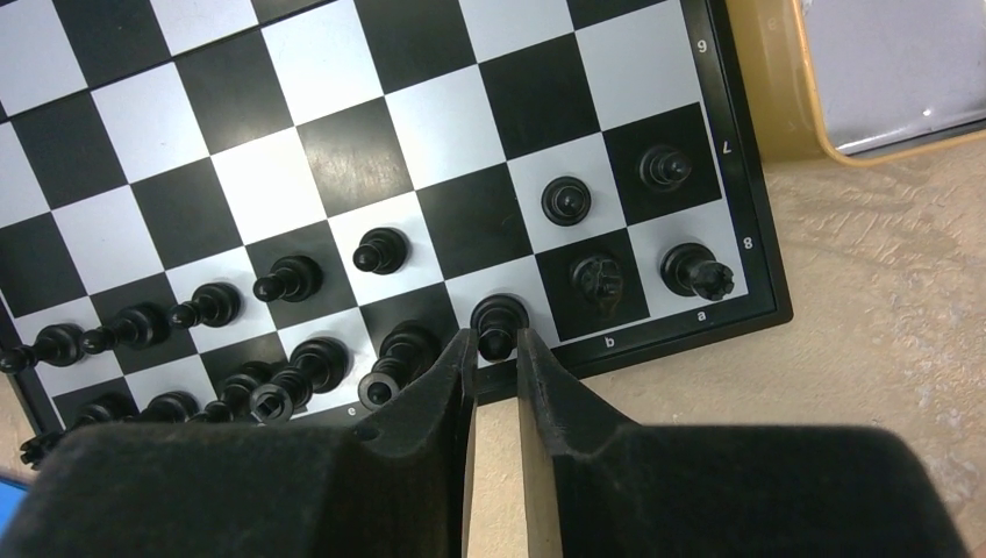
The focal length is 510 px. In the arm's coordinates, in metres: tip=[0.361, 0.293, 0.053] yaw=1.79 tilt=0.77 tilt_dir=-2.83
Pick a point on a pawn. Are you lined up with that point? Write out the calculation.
Pawn: at (381, 252)
Where the gripper would land if it went straight down: (499, 332)
Gap right in the picture ≈ -0.040 m
Gap up in the picture ≈ 0.024 m
Picture right, in the arm's axes = (cos(yaw), sin(yaw)) = (cos(1.79), sin(1.79)) = (-0.217, 0.976)
Picture up, in the arm's axes = (-sin(yaw), cos(yaw)) = (-0.976, -0.217)
Move = gap right × picture right + gap up × picture up = -0.040 × (-0.217, 0.976) + 0.024 × (-0.976, -0.217) = (-0.015, -0.044) m
Target = tip + move = (0.361, 0.293) + (-0.015, -0.044) = (0.346, 0.249) m
Length of the move = √((-0.015)² + (-0.044)²) = 0.046 m
Lined up (within 0.02 m)? 0.046 ≥ 0.02, so no
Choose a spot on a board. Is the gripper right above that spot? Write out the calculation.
Board: at (230, 130)
Where the gripper would land if it went straight down: (499, 332)
Gap right in the picture ≈ -0.090 m
Gap up in the picture ≈ 0.065 m
Picture right, in the arm's axes = (cos(yaw), sin(yaw)) = (cos(1.79), sin(1.79)) = (-0.217, 0.976)
Picture up, in the arm's axes = (-sin(yaw), cos(yaw)) = (-0.976, -0.217)
Move = gap right × picture right + gap up × picture up = -0.090 × (-0.217, 0.976) + 0.065 × (-0.976, -0.217) = (-0.044, -0.102) m
Target = tip + move = (0.361, 0.293) + (-0.044, -0.102) = (0.317, 0.191) m
Length of the move = √((-0.044)² + (-0.102)²) = 0.111 m
Lined up (within 0.02 m)? 0.111 ≥ 0.02, so no
